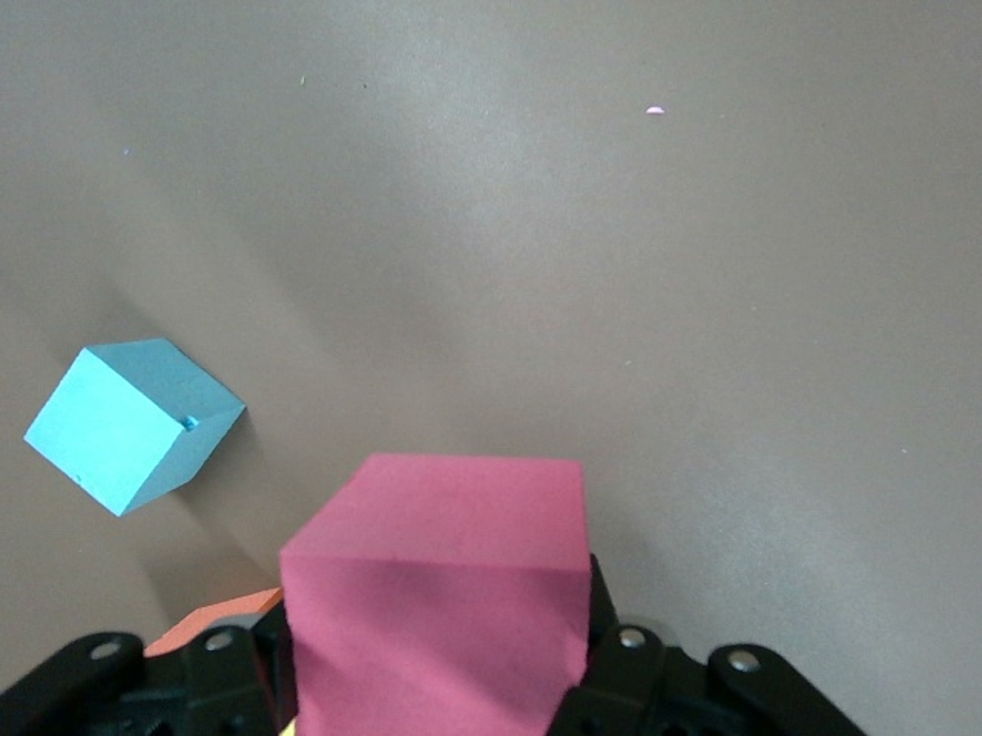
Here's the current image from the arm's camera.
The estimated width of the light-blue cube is 3.2 inches.
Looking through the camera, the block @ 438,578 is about 4.4 inches away.
